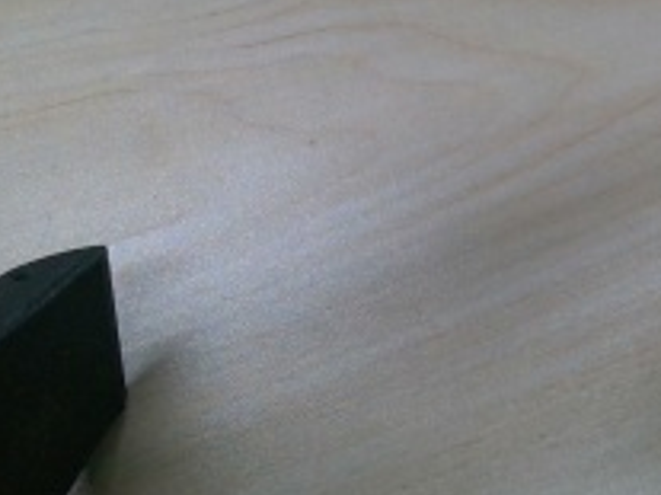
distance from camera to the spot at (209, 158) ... 12.2 cm
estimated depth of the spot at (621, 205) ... 11.5 cm
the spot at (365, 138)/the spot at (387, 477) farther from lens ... the spot at (365, 138)
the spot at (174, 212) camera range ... 11.8 cm
